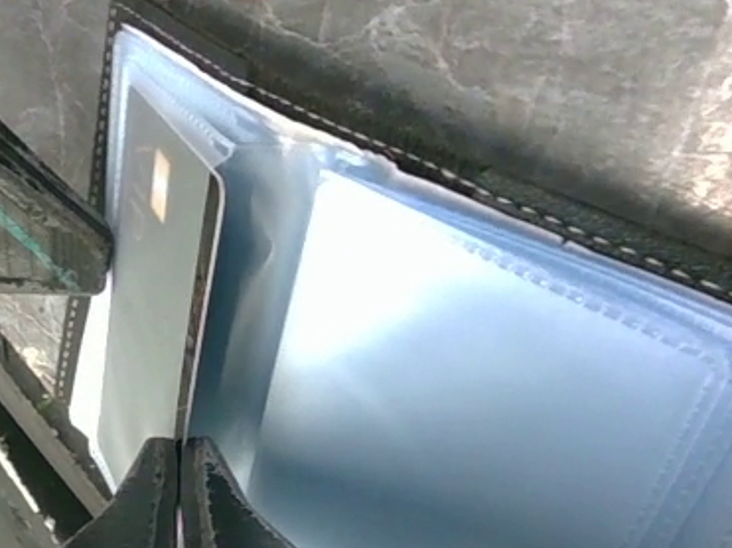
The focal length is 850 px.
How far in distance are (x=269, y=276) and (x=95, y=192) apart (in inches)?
2.57

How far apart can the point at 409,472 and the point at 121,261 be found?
0.250 feet

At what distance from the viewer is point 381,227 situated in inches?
5.04

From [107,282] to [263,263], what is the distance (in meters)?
0.049

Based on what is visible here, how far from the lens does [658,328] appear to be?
0.108 m

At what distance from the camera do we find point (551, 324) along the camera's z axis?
11.5 centimetres

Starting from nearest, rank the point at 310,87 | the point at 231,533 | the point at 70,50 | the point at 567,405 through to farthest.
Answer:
the point at 231,533 → the point at 567,405 → the point at 310,87 → the point at 70,50

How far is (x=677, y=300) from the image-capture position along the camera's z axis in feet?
0.348

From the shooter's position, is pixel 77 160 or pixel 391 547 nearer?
pixel 391 547

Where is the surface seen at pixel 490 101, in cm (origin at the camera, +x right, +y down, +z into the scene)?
(1.6, -2.3, 12.6)

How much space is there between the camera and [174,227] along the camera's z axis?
14.9 cm

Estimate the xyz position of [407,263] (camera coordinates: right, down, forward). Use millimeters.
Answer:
(5, -1, 126)

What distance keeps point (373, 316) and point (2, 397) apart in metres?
0.169

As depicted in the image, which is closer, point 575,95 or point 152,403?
point 575,95

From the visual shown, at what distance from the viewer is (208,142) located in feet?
0.473

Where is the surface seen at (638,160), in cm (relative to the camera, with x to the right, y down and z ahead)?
(3.2, -1.3, 11.4)

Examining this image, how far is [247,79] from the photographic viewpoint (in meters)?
0.144

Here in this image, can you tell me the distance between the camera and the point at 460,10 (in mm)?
128

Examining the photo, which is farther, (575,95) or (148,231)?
(148,231)

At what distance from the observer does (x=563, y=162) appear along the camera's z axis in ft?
0.393

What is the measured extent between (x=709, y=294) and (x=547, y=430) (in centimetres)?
2.6

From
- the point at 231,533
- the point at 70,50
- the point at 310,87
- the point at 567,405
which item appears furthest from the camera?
the point at 70,50

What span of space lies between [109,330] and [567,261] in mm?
102
